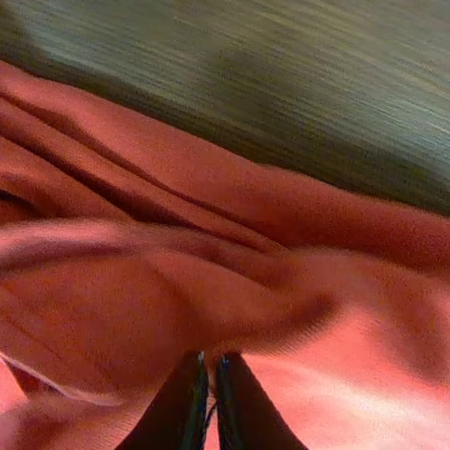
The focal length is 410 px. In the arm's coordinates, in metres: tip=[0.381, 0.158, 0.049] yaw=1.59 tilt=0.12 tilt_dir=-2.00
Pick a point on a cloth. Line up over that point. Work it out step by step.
Cloth: at (56, 245)
Going straight down, the gripper lands at: (222, 294)
Offset right in the picture ~ -0.053 m
Offset up in the picture ~ 0.013 m
Picture right, in the arm's axes = (cos(yaw), sin(yaw)) = (cos(1.59), sin(1.59)) = (-0.019, 1.000)
Picture up, in the arm's axes = (-sin(yaw), cos(yaw)) = (-1.000, -0.019)
Move = offset right * picture right + offset up * picture up = -0.053 * (-0.019, 1.000) + 0.013 * (-1.000, -0.019) = (-0.012, -0.053) m
Goal = tip + move = (0.381, 0.158) + (-0.012, -0.053) = (0.369, 0.105) m
Length of the move = sqrt((-0.012)**2 + (-0.053)**2) = 0.054 m
Lined up already (within 0.02 m)? 0.054 >= 0.02, so no
